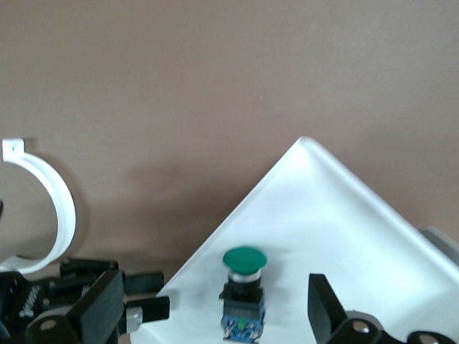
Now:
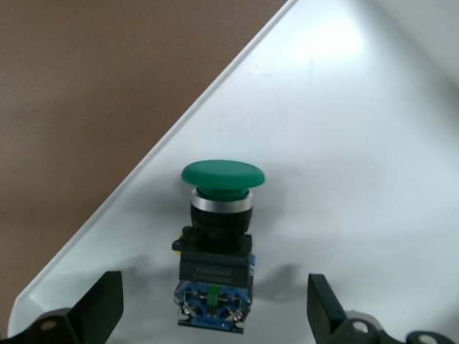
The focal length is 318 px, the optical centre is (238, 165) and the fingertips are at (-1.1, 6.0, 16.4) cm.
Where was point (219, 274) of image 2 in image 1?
[243, 313]
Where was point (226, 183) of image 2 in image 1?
[246, 266]
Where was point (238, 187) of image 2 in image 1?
[252, 267]
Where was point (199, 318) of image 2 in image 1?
[234, 336]
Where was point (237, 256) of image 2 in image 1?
[253, 303]
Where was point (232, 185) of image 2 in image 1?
[249, 266]
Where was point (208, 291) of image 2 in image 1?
[238, 321]
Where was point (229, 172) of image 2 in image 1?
[248, 259]
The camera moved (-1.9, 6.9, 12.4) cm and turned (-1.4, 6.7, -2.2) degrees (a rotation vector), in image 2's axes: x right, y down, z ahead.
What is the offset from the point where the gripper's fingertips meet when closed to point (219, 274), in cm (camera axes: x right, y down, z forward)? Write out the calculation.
Same point in image 1: (243, 313)
Lens distortion: small
Without the rotation = (243, 313) rotated by (1.4, -6.7, 2.2) degrees = (200, 304)
Disparity in y = 304 - 274 = 30 px
Pixels from centre = 304 - 165 = 139 px
Depth = (focal length × move down - pixels from centre × move ahead) / disparity = (318 × 6.9 - 139 × 12.4) / 30 = (2194.2 - 1723.6) / 30 = 470.6 / 30 = 15.7 cm
Right of the camera = (x - centre x) × depth / focal length = (219 - 238) × 15.7 / 318 = -0.9 cm
Down from the camera = (y - centre y) × depth / focal length = (274 - 165) × 15.7 / 318 = 5.4 cm
Offset = (right, down, depth) - fingertips = (-0.9, 5.4, 15.7) - (-1.1, 6.0, 16.4) = (0.2, -0.6, -0.7) cm
Would closing now pinch that exact spot? yes
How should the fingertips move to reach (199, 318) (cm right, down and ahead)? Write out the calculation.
Same point in image 1: (234, 336)
Lens distortion: small
Without the rotation = (234, 336) rotated by (1.4, -6.7, 2.2) degrees = (190, 327)
Disparity in x = 190 - 199 = -9 px, too small to triangulate
Estimated depth ≈ 16.5 cm
Right of the camera = (x - centre x) × depth / focal length = (199 - 238) × 16.5 / 318 = -2.0 cm
Down from the camera = (y - centre y) × depth / focal length = (318 - 165) × 16.5 / 318 = 7.9 cm
Offset = (right, down, depth) - fingertips = (-2.0, 7.9, 16.5) - (-1.1, 6.0, 16.4) = (-0.9, 1.9, 0.1) cm
Would closing now pinch that exact spot? no
